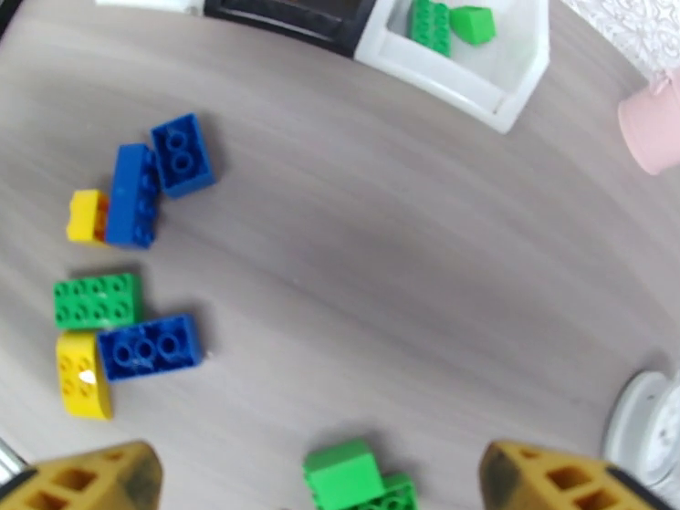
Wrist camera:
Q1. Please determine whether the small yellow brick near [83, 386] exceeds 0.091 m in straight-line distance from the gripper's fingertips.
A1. Yes.

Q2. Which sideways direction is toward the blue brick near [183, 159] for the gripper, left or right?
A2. Left.

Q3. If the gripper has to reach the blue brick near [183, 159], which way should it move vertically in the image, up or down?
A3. Up.

